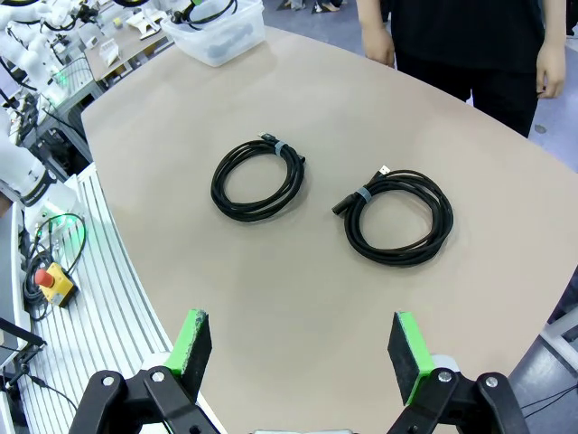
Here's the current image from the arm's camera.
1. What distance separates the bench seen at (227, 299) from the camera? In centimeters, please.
about 40.4 cm
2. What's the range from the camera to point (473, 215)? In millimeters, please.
about 381 mm
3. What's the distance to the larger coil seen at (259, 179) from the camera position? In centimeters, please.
about 50.0 cm
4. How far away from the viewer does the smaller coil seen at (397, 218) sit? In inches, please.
about 16.0 in
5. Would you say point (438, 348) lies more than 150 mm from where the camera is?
yes
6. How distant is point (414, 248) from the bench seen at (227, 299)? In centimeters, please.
about 24.1 cm
